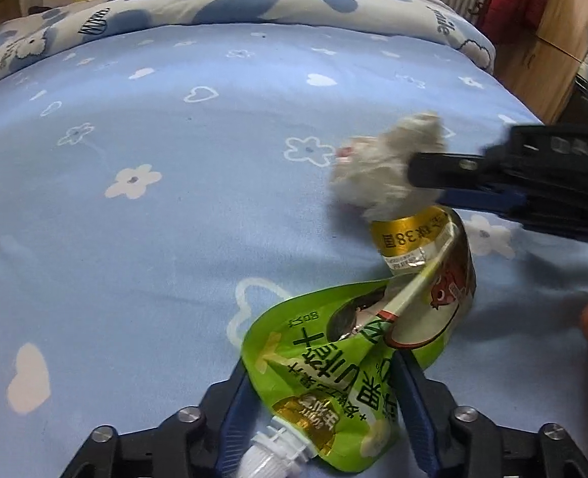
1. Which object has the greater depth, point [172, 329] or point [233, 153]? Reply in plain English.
My answer is point [233, 153].
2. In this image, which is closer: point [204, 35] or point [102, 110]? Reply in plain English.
Looks like point [102, 110].
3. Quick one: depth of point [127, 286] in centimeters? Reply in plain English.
The depth is 11.6 centimeters.
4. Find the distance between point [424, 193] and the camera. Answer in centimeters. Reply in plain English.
About 11.7 centimeters.
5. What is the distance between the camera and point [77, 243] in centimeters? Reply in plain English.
Roughly 13.1 centimeters from the viewpoint.
